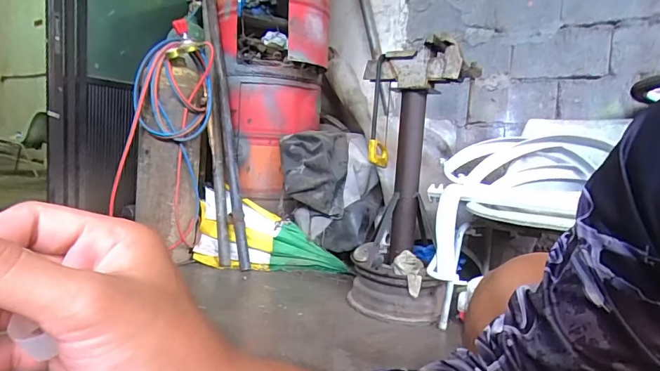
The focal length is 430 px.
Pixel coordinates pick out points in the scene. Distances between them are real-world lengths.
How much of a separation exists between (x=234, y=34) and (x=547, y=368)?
212.9 centimetres

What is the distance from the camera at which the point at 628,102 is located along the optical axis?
64.45 inches

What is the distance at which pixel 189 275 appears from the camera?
1838mm

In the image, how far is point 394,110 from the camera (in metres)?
2.357

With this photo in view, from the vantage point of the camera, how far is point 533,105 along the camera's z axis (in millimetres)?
1894

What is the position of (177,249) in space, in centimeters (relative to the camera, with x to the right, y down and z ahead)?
(-67.6, 28.4, 189.2)

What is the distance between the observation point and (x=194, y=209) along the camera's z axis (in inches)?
75.37

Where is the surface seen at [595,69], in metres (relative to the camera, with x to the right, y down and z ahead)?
(1.058, -0.462, 1.701)

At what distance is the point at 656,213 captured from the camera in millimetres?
235

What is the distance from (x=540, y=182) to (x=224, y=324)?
1.141 meters

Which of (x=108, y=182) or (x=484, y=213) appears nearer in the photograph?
(x=484, y=213)

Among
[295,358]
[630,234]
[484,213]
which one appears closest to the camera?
[630,234]

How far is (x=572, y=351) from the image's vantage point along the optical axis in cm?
25.4

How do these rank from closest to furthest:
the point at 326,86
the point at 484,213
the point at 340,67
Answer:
1. the point at 484,213
2. the point at 340,67
3. the point at 326,86

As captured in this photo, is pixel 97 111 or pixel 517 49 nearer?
pixel 517 49

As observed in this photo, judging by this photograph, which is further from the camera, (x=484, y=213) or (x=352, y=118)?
(x=352, y=118)

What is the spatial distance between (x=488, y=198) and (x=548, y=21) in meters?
0.846

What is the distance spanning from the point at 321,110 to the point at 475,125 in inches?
32.79

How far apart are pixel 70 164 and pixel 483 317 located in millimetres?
2194

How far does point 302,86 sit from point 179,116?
0.619 meters

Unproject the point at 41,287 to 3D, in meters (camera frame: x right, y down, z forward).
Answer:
(-0.098, 0.035, 0.145)

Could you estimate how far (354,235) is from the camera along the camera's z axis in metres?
1.845

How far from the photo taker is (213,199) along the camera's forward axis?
2020 mm
